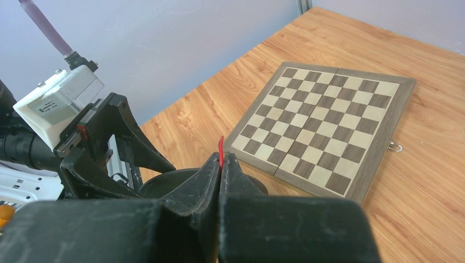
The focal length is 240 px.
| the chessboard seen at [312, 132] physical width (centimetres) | 29 |
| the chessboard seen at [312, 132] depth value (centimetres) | 45 |
